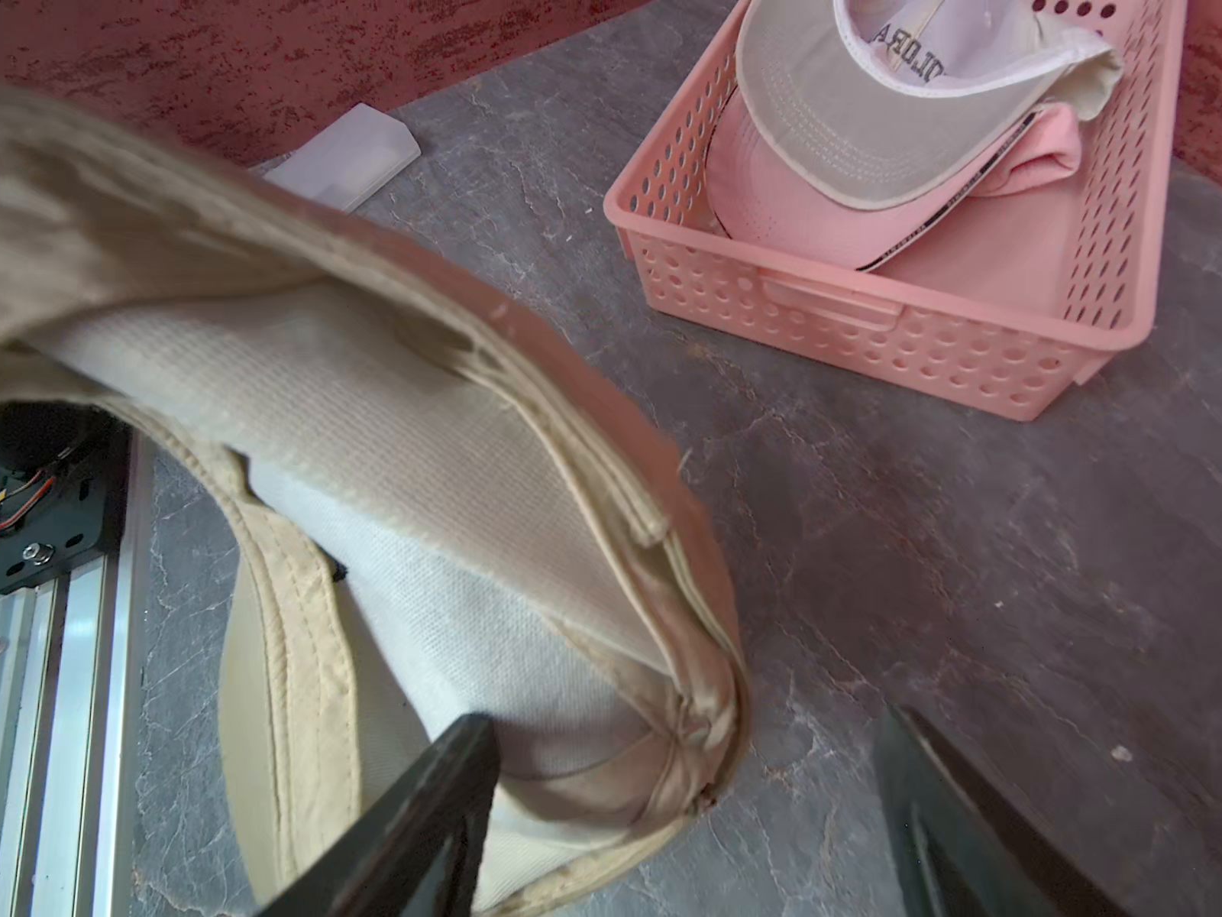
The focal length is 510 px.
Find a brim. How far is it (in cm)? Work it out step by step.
Position in the image: (874, 144)
Edges: (737, 72), (986, 148)
Apparent span = √((986 − 737)² + (148 − 72)²) = 260 px
Physical span ≈ 15.9 cm
Distance = focal length × physical span ÷ apparent span = 510 × 15.9 ÷ 260 = 31.2 cm
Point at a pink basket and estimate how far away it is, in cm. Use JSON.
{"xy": [990, 319], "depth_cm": 21.6}
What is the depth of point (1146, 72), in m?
0.291
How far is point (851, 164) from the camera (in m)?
0.328
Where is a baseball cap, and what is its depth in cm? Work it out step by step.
Position in the image: (884, 90)
Edges: (745, 104), (1104, 104)
Apparent span = 1104 − 745 = 359 px
Physical span ≈ 21.7 cm
Distance = focal length × physical span ÷ apparent span = 510 × 21.7 ÷ 359 = 30.8 cm
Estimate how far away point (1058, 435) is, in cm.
27.6
